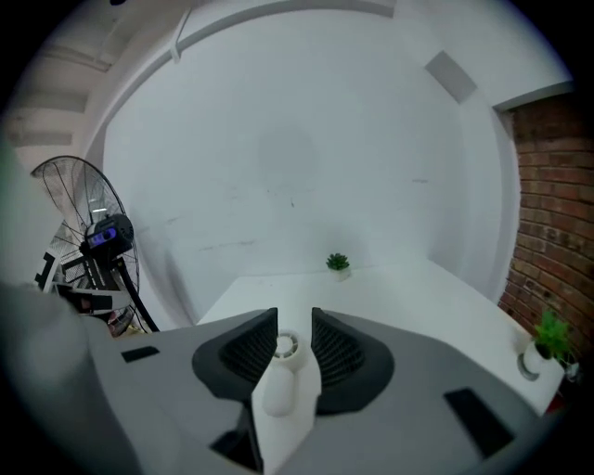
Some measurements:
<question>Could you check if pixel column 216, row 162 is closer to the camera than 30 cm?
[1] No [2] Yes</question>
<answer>[1]</answer>
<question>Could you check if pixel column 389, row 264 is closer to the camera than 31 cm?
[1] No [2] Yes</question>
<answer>[1]</answer>
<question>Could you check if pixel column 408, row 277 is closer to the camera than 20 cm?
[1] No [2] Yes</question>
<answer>[1]</answer>
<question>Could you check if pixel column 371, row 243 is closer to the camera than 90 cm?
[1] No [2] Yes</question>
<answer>[2]</answer>
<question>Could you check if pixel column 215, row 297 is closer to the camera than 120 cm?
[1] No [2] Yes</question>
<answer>[2]</answer>
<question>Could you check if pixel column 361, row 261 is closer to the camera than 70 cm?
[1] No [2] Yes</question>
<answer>[2]</answer>
